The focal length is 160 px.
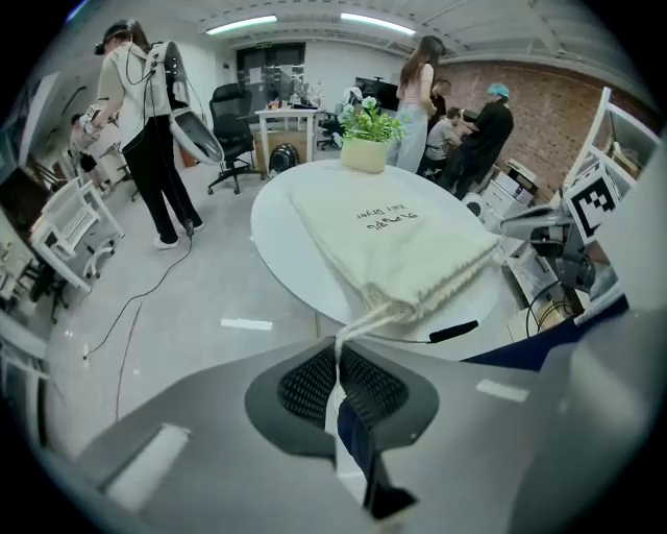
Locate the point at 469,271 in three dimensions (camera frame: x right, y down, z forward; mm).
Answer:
(182, 13, 176)

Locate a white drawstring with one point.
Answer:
(367, 316)

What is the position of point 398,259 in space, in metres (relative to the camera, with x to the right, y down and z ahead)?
(0.071, -0.003, 0.170)

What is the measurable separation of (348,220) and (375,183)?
0.571 ft

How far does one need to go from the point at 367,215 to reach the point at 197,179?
2.617 m

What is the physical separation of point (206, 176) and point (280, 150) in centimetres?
126.9

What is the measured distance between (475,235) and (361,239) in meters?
0.261

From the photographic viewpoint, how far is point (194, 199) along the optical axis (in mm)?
1319

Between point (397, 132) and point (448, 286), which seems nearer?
point (448, 286)

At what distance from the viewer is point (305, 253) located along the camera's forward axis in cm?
18.7

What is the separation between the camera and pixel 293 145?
4.844 feet

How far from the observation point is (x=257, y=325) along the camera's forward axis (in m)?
0.718

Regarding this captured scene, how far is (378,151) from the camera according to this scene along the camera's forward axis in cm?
33.5

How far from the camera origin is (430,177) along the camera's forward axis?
199.0cm

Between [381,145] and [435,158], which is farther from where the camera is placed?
[435,158]

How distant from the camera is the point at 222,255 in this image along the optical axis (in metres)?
0.946

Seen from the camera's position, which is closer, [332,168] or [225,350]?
[332,168]

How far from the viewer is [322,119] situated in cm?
253.4
